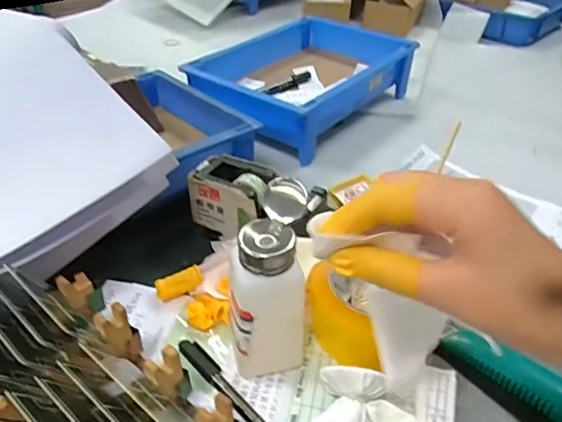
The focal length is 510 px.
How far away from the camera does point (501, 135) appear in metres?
0.71

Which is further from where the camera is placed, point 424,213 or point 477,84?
point 477,84

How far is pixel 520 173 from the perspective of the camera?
0.68m

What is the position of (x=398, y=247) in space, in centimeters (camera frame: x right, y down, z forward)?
(6.0, 1.8, 25.9)

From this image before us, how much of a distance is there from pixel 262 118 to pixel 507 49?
0.61 meters

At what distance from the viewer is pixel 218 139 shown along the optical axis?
556 millimetres

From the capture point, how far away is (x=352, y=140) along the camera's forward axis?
0.70 m

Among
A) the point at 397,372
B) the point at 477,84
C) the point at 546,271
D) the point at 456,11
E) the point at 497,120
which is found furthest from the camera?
the point at 456,11

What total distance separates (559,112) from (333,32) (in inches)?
14.52

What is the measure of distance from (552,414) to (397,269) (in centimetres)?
22.3

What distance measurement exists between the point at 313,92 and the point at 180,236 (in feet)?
1.10

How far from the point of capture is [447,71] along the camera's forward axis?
0.87m

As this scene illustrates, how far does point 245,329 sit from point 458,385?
0.18 meters

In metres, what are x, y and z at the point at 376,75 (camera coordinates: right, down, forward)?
(0.135, -0.192, 0.717)

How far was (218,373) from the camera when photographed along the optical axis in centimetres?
39.7

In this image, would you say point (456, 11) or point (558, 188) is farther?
point (456, 11)

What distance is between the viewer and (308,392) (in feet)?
1.29

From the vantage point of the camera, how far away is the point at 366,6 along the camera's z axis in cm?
103.3

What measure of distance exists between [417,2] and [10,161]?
88.2cm

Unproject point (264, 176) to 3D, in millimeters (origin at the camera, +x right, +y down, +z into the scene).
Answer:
(-16, -34, 499)

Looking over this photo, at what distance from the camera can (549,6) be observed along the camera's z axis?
3.496 ft

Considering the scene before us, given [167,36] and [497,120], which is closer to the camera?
[497,120]

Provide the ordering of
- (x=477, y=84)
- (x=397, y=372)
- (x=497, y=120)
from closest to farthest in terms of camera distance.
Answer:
(x=397, y=372) → (x=497, y=120) → (x=477, y=84)
